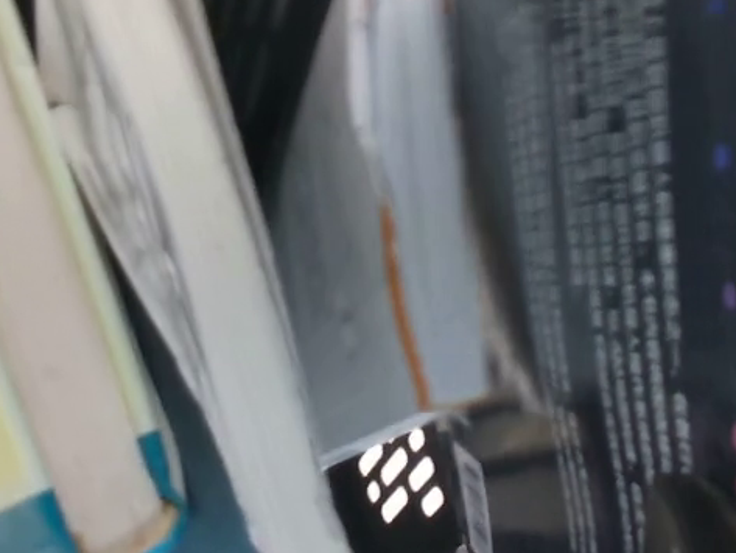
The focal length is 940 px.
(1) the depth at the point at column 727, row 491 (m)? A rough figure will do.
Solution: 0.10
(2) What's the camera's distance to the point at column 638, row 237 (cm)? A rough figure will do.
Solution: 11
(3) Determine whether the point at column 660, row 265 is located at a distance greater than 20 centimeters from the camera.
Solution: Nope.
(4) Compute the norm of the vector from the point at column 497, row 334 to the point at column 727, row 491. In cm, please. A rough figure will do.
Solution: 6
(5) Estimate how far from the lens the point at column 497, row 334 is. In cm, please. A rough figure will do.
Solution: 16
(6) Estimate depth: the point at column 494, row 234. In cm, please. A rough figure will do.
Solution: 16
